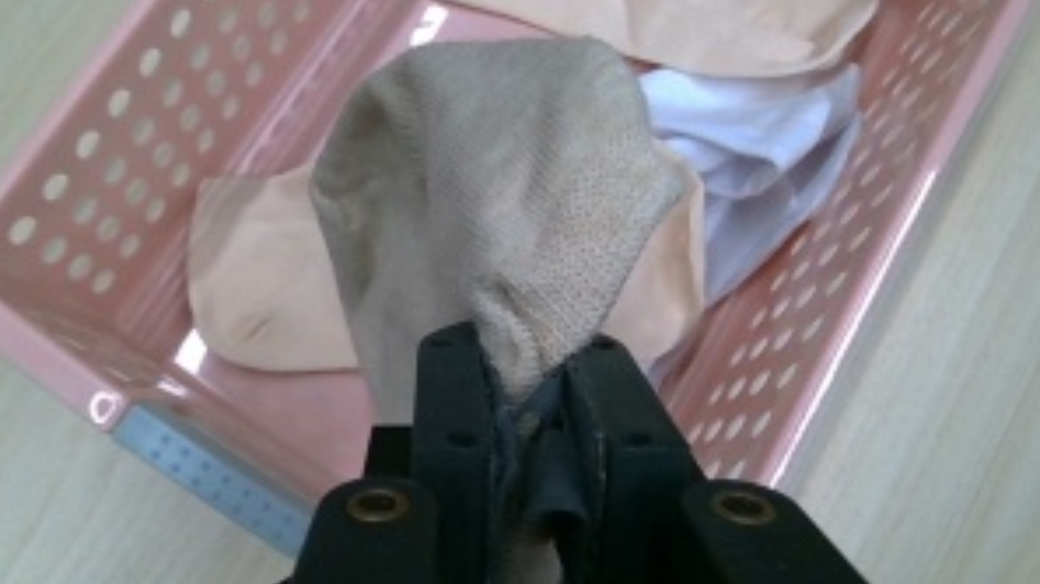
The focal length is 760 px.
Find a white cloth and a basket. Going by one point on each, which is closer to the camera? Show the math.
White cloth: at (751, 124), depth ≈ 25.4 cm
Basket: at (43, 281), depth ≈ 22.7 cm
Depths: 22.7 < 25.4
Closer to the camera: basket
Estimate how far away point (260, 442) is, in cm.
25.5
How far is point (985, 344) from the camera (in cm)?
27.7
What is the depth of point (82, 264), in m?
0.24
